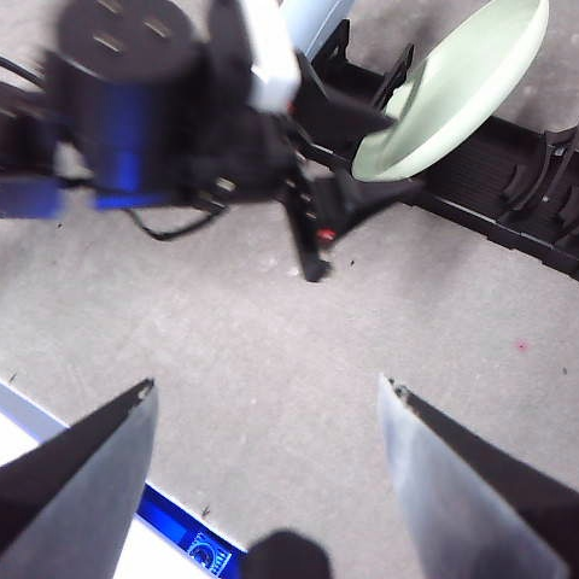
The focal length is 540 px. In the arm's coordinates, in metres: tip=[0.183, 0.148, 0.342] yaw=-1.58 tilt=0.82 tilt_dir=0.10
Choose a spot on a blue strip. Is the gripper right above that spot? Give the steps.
Blue strip: pixel (165, 513)
Spot straight below the gripper: (319, 500)
Gap right in the picture: about -0.124 m
Gap up in the picture: about -0.010 m
Picture right, in the arm's axes = (cos(yaw), sin(yaw)) = (cos(-1.58), sin(-1.58)) = (-0.009, -1.000)
Picture up, in the arm's axes = (-sin(yaw), cos(yaw)) = (1.000, -0.009)
Move = gap right * picture right + gap up * picture up = -0.124 * (-0.009, -1.000) + (-0.010) * (1.000, -0.009) = (-0.009, 0.124) m
New position = tip + move = (0.183, 0.148) + (-0.009, 0.124) = (0.174, 0.272) m
Distance to move = sqrt((-0.009)^2 + 0.124^2) = 0.124 m
Lined up (within 0.02 m)? 0.124 >= 0.02, so no
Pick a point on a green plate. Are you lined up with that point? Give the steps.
Green plate: pixel (461, 79)
Spot straight below the gripper: (319, 500)
Gap right in the picture: about 0.113 m
Gap up in the picture: about 0.277 m
Picture right, in the arm's axes = (cos(yaw), sin(yaw)) = (cos(-1.58), sin(-1.58)) = (-0.009, -1.000)
Picture up, in the arm's axes = (-sin(yaw), cos(yaw)) = (1.000, -0.009)
Move = gap right * picture right + gap up * picture up = 0.113 * (-0.009, -1.000) + 0.277 * (1.000, -0.009) = (0.276, -0.115) m
New position = tip + move = (0.183, 0.148) + (0.276, -0.115) = (0.459, 0.033) m
Distance to move = sqrt(0.276^2 + (-0.115)^2) = 0.299 m
Lined up (within 0.02 m)? 0.299 >= 0.02, so no
